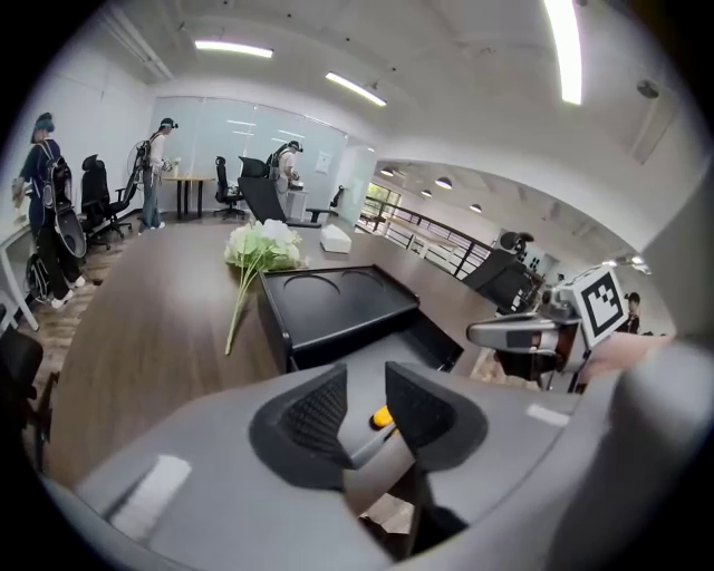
**Question:** So how far is the spot at pixel (406, 182) from the yellow handle near (382, 417)? (in centimeters) Roughly is fine.
**Answer:** 540

**Question:** So how far is the spot at pixel (244, 260) from the spot at pixel (436, 317)? (in centimeters) Roughly is fine.
**Answer:** 47

**Question:** So how far is the spot at pixel (244, 282) from the spot at pixel (368, 383)? (in centimeters) Roughly is fine.
**Answer:** 28

**Question:** So how far is the spot at pixel (320, 161) from the spot at pixel (452, 282)? (in centimeters) Roughly is fine.
**Answer:** 410

